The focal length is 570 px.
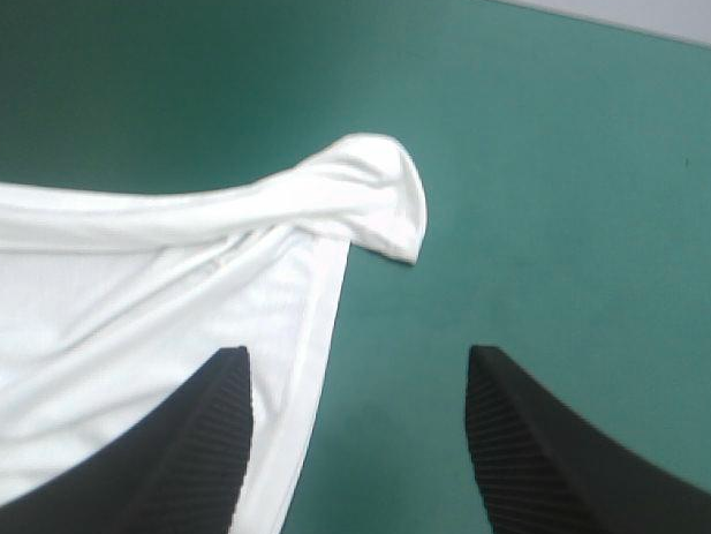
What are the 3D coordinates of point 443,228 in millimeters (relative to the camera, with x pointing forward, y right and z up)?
(407, 63, 27)

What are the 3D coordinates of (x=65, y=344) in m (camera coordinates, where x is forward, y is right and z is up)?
(0.375, -0.189, -0.050)

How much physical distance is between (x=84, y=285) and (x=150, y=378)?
0.081 m

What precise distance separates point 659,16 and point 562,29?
0.082 metres

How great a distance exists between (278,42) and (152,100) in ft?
0.366

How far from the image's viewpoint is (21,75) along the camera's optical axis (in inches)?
17.41

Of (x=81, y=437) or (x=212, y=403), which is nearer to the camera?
(x=212, y=403)

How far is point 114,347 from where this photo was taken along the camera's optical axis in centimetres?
37.5

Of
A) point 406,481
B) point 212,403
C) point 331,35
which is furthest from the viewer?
point 331,35

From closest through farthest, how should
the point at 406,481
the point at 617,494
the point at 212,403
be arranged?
the point at 617,494 < the point at 212,403 < the point at 406,481

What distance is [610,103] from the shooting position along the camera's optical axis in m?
0.445

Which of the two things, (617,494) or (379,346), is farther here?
(379,346)

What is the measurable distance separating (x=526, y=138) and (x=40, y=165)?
362mm

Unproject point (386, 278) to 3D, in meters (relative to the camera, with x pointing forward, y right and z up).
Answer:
(0.394, 0.021, -0.008)

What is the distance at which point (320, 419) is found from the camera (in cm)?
36.4

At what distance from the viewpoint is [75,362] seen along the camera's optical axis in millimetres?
371

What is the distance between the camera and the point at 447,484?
0.353 m

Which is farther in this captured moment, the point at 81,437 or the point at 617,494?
the point at 81,437

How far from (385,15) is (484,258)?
22.7 cm

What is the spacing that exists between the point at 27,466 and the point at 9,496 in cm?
1.8

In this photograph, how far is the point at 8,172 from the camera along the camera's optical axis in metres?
0.413

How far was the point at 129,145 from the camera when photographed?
424 mm

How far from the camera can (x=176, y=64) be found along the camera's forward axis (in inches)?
17.70
